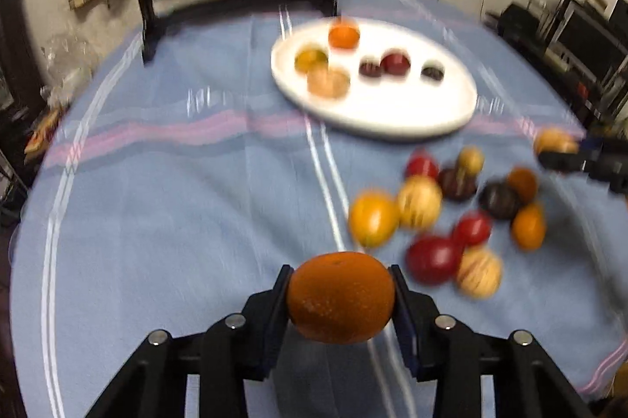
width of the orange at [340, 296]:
4.0 centimeters
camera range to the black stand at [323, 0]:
40.8 centimeters
